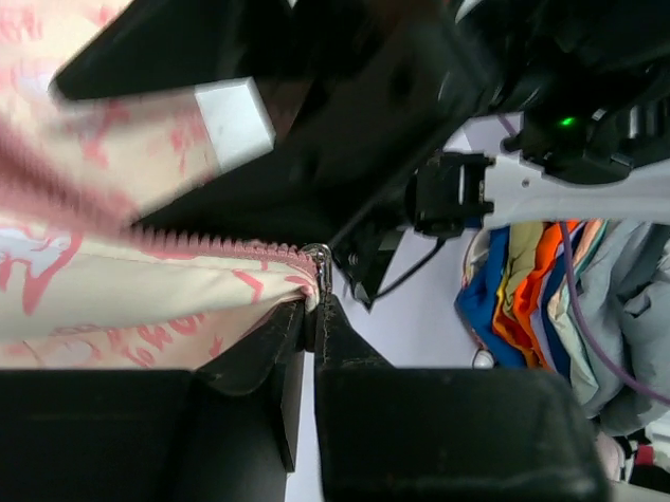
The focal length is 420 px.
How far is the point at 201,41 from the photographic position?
0.519 ft

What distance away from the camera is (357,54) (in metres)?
0.126

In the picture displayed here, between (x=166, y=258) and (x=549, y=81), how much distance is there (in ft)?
0.559

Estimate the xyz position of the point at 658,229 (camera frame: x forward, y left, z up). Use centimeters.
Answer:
(60.4, -46.9, 3.1)

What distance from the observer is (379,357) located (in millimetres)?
89

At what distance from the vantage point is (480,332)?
72.7cm

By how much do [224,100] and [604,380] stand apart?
2.400 ft

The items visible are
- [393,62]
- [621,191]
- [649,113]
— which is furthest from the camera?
[621,191]

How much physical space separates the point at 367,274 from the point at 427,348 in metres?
0.194

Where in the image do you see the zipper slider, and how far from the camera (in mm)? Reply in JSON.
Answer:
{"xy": [320, 261], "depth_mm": 151}

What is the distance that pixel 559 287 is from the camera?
61.8cm

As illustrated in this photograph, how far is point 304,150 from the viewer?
4.61 inches

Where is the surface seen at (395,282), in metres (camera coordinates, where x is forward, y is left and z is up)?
(0.555, -0.080, -0.042)

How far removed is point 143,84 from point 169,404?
164 mm

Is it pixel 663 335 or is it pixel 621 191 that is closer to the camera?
pixel 621 191

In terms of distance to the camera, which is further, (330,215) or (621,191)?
(621,191)

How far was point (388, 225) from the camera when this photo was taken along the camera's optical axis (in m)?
0.505

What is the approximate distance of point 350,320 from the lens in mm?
494
